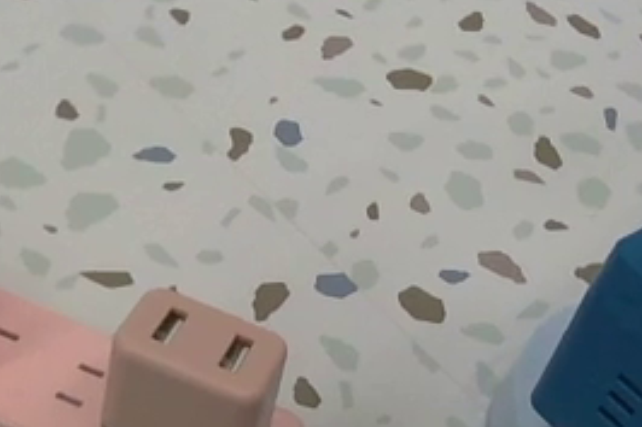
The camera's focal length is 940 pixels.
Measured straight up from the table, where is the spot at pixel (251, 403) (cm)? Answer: 7.4 centimetres
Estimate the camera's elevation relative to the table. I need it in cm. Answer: 26.5 centimetres
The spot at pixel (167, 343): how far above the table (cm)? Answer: 7.6 centimetres
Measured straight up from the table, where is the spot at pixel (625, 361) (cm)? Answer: 9.5 centimetres
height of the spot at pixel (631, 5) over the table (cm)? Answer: 0.0 centimetres
